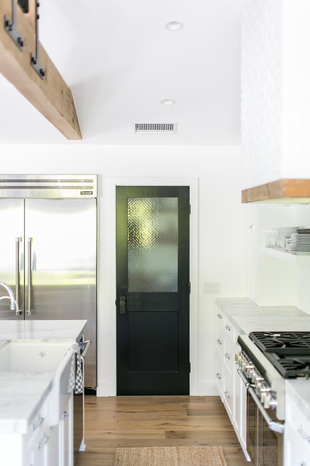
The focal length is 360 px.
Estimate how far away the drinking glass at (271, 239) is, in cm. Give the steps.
Opposite edges: (271, 229), (271, 247)
Actual span ≈ 15.9 cm
Span in pixels = 247 - 229 = 18 px
Depth = focal length · actual span / span in pixels = 360 · 15.9 / 18 = 318.0 cm
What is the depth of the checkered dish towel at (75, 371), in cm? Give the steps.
Opposite edges: (75, 343), (75, 394)
Actual span ≈ 31.2 cm
Span in pixels = 394 - 343 = 51 px
Depth = focal length · actual span / span in pixels = 360 · 31.2 / 51 = 220.2 cm
